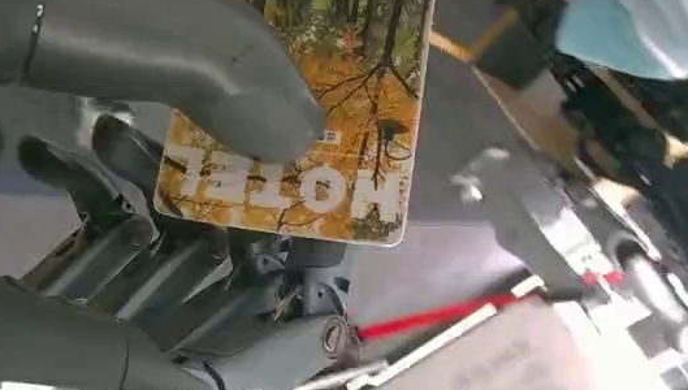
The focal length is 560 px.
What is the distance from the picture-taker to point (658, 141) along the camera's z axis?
1721mm

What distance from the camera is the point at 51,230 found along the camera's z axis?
79.92 inches

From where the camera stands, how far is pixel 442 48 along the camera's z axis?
7.755 feet

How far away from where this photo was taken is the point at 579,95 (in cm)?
193.8

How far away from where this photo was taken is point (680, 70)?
70.4 centimetres

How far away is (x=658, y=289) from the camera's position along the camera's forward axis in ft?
5.385

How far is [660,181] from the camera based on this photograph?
170.1cm

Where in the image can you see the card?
(327, 44)
